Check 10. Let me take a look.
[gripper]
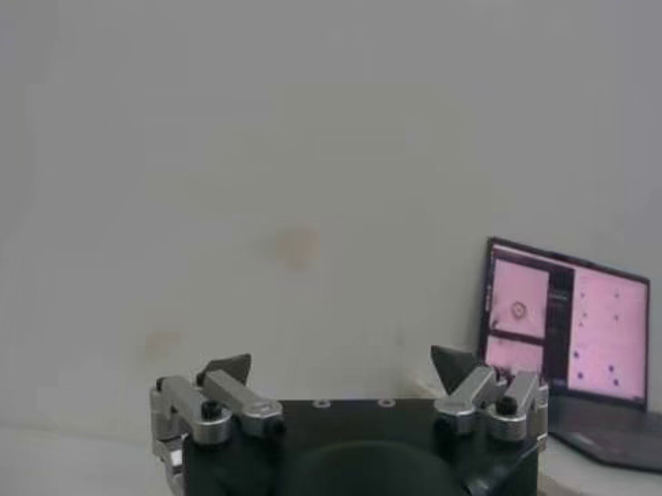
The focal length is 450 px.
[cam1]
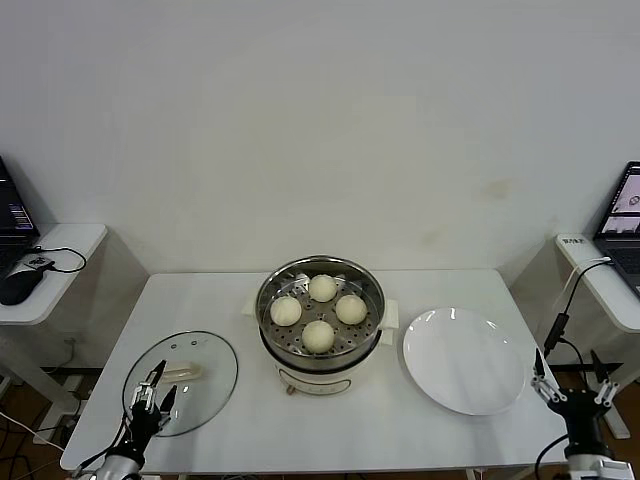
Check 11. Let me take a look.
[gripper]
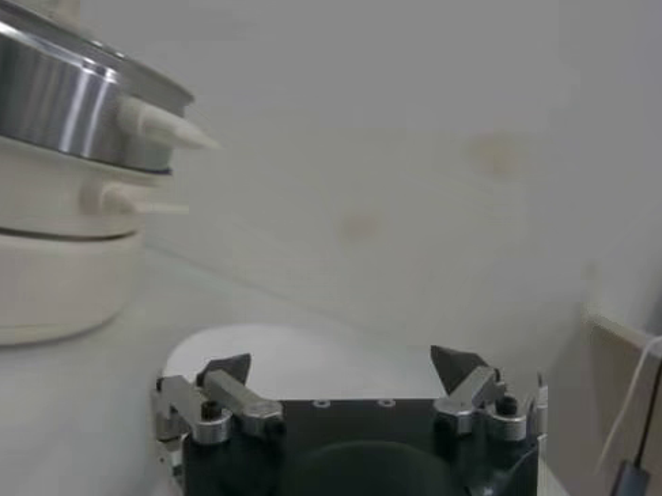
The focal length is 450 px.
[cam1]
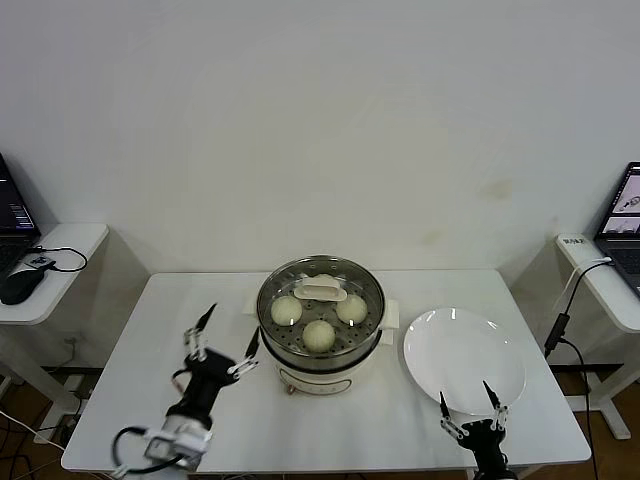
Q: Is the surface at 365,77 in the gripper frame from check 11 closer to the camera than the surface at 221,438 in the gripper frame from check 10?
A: Nope.
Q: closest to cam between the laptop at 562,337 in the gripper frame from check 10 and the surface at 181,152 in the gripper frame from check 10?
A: surface at 181,152 in the gripper frame from check 10
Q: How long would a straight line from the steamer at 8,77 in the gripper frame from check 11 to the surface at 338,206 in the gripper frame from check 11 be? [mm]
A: 475
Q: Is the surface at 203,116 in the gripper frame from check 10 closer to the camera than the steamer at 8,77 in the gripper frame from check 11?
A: Nope.
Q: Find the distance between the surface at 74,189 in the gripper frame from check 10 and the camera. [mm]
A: 630
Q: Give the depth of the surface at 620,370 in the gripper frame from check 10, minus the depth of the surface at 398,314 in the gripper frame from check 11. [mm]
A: 113
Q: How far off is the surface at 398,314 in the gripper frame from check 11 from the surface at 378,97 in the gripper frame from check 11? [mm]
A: 332
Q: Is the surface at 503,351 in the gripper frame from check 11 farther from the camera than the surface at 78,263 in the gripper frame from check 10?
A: Yep.
